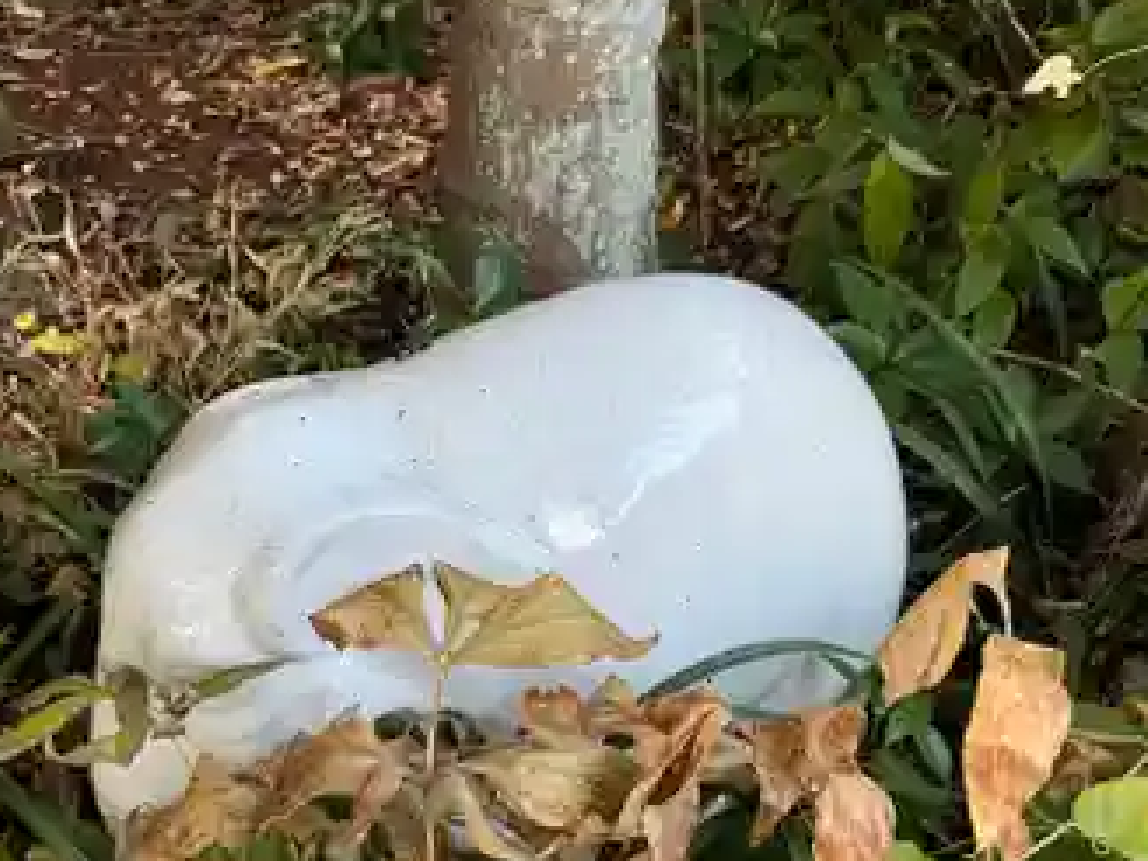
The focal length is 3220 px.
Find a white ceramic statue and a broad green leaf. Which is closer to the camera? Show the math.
White ceramic statue: pixel (516, 491), depth: about 160.0 cm
Broad green leaf: pixel (887, 211), depth: about 190.3 cm
Depths: 160.0 < 190.3
Closer: white ceramic statue
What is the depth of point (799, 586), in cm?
164.6
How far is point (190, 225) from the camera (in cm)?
219.5
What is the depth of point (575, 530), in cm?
160.0
